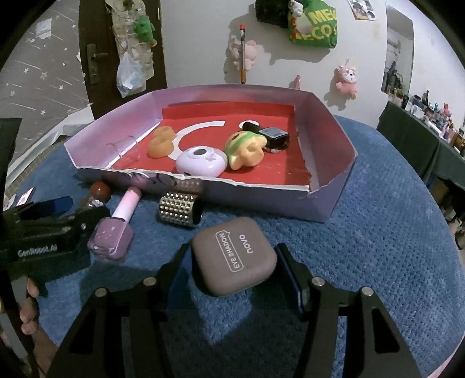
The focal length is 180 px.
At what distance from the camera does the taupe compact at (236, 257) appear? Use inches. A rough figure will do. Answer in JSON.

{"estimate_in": 4}

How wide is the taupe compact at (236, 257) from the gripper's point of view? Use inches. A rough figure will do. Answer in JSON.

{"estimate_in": 2}

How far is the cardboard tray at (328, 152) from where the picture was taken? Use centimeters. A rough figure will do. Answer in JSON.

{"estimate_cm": 15}

